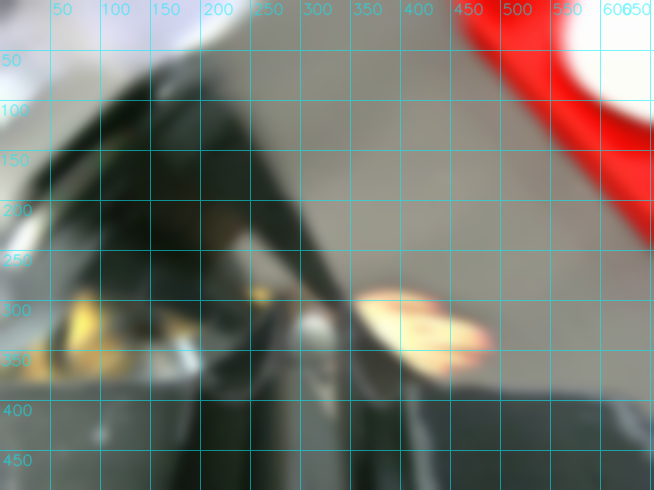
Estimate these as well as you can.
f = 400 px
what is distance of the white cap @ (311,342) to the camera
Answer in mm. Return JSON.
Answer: {"result_mm": 126}
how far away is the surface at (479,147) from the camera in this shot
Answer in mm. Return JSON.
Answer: {"result_mm": 502}
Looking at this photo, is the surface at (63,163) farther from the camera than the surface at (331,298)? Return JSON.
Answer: {"result": false}
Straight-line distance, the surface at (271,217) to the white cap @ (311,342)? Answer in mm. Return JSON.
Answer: {"result_mm": 45}
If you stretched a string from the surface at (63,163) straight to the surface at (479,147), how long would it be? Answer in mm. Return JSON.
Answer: {"result_mm": 486}
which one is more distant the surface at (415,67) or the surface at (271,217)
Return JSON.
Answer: {"result": "surface at (415,67)"}
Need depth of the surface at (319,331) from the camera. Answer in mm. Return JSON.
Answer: {"result_mm": 126}
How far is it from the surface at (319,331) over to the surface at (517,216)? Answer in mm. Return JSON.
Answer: {"result_mm": 424}
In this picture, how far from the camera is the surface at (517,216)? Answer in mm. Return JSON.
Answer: {"result_mm": 477}
